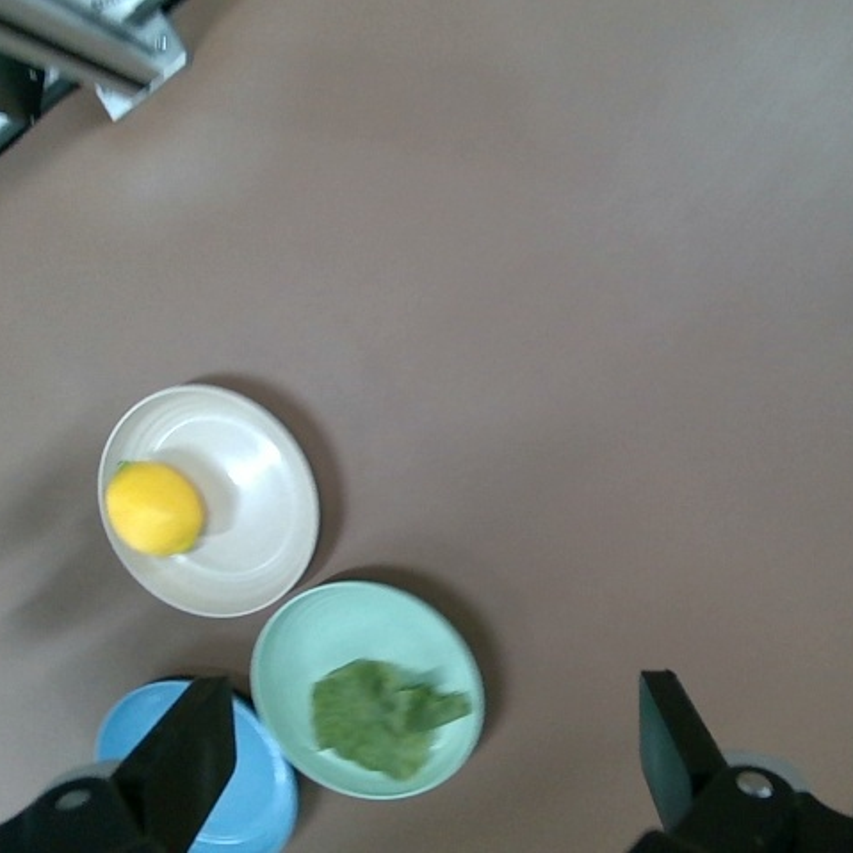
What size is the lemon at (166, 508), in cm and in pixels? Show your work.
True size ≈ 7.5 cm
Edges: (105, 508), (203, 508)
Size in the image = 203 − 105 = 98 px
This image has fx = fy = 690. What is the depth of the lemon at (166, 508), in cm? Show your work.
Depth = focal length × true size / size in the image = 690 × 7.5 / 98 = 52.8 cm
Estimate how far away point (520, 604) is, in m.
0.560
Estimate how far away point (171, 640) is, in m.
0.633
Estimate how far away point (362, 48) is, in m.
0.496
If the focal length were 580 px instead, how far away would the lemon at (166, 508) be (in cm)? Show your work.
Depth = focal length × true size / size in the image = 580 × 7.5 / 98 = 44.4 cm
